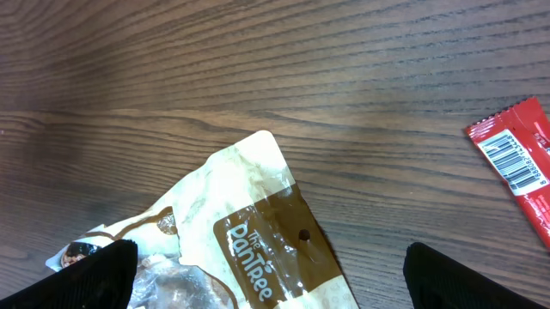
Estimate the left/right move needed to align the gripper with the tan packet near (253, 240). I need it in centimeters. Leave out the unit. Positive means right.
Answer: -1.4
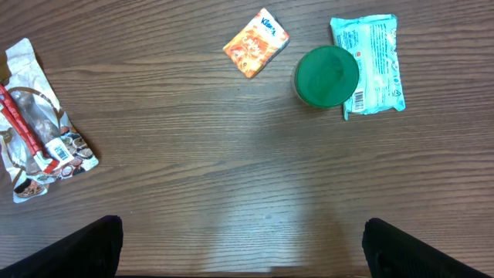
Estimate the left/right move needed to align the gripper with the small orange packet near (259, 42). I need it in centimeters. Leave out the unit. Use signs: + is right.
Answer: 1.7
